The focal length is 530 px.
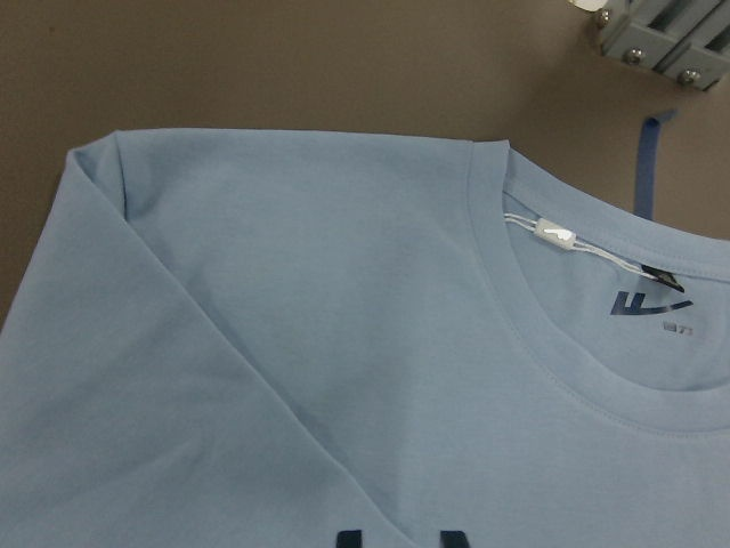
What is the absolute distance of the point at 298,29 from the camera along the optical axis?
0.819 ft

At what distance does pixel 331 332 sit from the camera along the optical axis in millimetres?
204

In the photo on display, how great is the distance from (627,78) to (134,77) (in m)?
0.246

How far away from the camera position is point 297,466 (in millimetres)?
186

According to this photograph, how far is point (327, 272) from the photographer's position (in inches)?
8.35

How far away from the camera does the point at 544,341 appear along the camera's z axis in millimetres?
221

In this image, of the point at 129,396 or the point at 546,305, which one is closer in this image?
the point at 129,396

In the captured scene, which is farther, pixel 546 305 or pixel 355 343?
pixel 546 305

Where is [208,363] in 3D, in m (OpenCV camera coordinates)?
(-0.057, 0.031, 0.191)

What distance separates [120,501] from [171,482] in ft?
0.053

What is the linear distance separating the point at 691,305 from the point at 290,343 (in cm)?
18.3

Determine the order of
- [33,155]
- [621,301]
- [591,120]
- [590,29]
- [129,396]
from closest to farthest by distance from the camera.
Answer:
[129,396] < [33,155] < [621,301] < [591,120] < [590,29]

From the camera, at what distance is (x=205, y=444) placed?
182 millimetres

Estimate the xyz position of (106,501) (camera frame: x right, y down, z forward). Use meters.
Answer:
(-0.083, 0.072, 0.170)

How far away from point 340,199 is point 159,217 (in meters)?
0.072

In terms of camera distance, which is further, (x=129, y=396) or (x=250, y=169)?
(x=250, y=169)

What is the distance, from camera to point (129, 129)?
21.5 centimetres

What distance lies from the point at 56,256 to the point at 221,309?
62 millimetres

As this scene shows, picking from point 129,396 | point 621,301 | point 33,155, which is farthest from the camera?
point 621,301

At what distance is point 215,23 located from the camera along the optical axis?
24.1cm

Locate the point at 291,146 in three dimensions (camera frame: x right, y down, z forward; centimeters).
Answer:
(-3.2, -5.6, 22.8)

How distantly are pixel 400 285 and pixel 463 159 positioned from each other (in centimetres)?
7.0

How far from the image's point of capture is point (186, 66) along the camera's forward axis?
0.756ft
